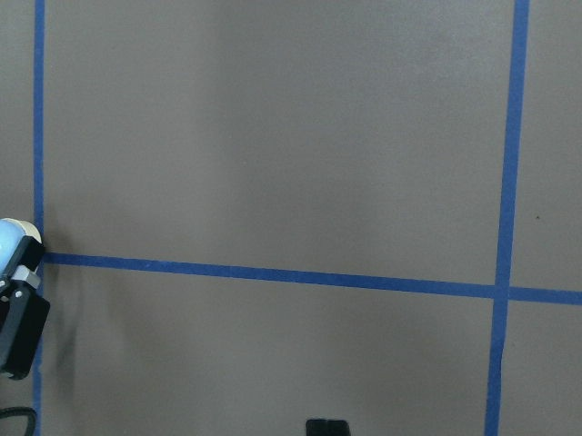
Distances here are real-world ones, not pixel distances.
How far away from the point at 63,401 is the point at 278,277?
0.238 m

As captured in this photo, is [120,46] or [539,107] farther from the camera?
[120,46]

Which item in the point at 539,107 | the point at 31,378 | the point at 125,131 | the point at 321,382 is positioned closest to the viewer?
the point at 539,107

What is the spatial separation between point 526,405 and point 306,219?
21.7 centimetres

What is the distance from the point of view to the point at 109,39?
1.195ft

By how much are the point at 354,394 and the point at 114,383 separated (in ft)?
0.701

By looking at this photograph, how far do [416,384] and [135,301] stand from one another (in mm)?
245

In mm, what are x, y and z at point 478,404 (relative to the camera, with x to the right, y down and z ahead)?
(143, 144, 319)

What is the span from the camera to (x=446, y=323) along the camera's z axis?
321 millimetres

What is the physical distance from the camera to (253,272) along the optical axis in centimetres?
34.8

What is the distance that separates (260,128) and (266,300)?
0.141m

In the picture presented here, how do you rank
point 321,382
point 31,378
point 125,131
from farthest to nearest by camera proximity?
1. point 31,378
2. point 125,131
3. point 321,382

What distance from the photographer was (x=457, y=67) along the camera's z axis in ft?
1.025

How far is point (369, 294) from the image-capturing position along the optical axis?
13.04 inches

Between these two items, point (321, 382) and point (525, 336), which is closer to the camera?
point (525, 336)

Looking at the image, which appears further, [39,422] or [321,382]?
[39,422]

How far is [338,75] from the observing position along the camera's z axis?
0.329 m

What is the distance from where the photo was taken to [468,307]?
31.8 cm

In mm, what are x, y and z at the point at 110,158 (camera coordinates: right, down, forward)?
(-159, -51, 368)

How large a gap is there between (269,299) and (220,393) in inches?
3.70

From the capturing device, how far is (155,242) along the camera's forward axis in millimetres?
363

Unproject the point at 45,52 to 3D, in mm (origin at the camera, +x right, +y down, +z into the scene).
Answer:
(-222, -148, 377)

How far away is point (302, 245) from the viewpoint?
13.38 inches
